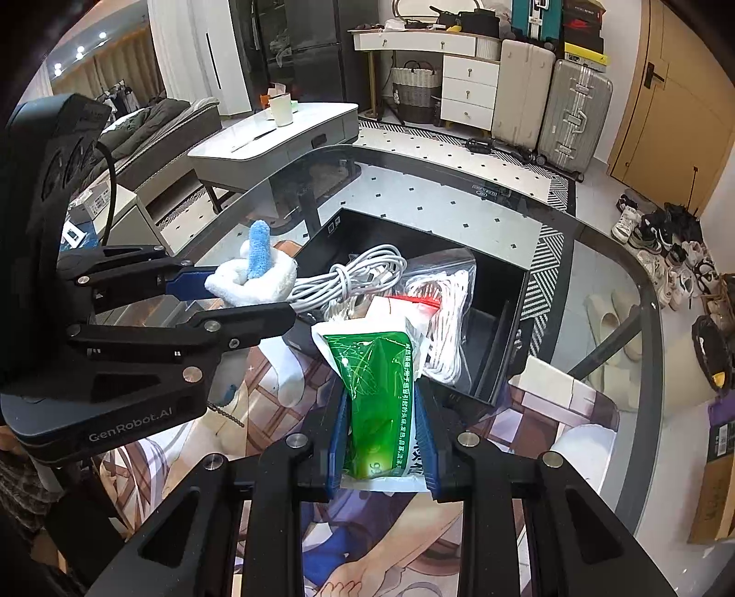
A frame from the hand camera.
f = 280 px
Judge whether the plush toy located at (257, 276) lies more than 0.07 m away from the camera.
yep
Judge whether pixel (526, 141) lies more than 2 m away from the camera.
nope
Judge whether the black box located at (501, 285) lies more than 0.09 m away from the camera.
yep
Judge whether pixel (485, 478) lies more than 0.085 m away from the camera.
nope
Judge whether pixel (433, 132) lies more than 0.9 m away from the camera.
yep
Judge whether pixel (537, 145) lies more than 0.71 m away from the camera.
yep
